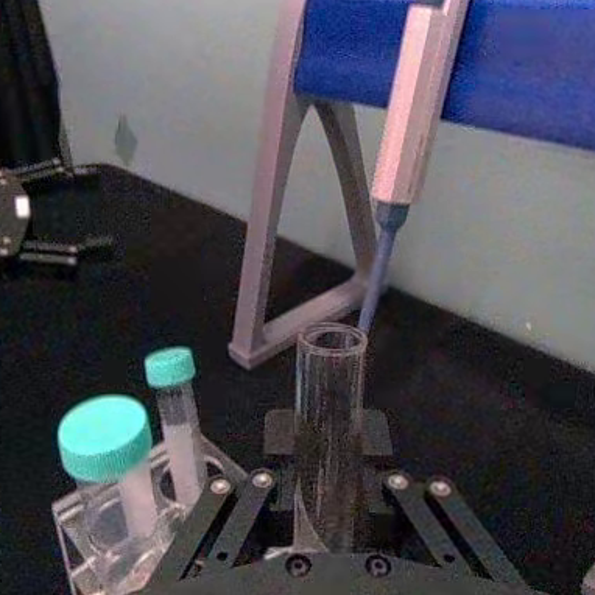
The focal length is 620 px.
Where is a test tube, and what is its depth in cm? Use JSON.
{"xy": [170, 369], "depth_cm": 26.9}
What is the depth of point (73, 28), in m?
0.89
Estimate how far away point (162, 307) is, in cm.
56.1
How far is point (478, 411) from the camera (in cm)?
42.0
